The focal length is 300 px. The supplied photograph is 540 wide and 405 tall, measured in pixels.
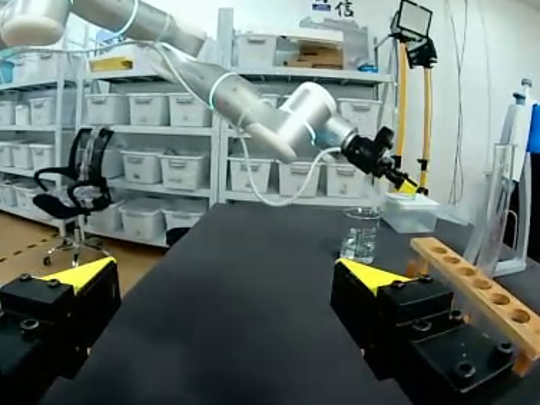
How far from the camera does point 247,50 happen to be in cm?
179.5

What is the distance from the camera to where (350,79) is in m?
1.894

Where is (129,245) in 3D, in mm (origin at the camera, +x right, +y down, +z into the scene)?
(-1117, 377, 2247)

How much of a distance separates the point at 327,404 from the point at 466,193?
284.4cm

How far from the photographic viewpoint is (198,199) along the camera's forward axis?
93.93 inches

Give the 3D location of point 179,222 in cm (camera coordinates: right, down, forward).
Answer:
(-64.5, 15.3, 211.4)

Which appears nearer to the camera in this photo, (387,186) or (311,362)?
(311,362)

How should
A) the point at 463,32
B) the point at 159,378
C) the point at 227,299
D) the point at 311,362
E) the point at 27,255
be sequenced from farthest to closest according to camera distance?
the point at 463,32 > the point at 27,255 > the point at 227,299 > the point at 311,362 > the point at 159,378

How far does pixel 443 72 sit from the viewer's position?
7.187ft

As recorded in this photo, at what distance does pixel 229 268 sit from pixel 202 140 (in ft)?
6.728

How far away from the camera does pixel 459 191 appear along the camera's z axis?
2.402m

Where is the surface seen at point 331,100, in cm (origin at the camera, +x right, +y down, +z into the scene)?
(14.0, -21.9, 63.2)

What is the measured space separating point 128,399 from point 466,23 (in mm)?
3225

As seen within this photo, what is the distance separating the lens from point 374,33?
2.172 metres

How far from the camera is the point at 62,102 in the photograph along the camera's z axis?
1975 mm

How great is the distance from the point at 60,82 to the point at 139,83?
714mm

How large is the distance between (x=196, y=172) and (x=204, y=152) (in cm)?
31.0

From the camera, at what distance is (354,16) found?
2.150 metres

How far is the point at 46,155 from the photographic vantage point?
6.701 feet

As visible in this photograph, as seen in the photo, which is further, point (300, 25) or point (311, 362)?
point (300, 25)

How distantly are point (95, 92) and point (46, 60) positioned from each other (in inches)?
22.59

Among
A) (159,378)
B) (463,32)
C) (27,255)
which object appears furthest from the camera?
(463,32)

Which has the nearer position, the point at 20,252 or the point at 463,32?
the point at 20,252
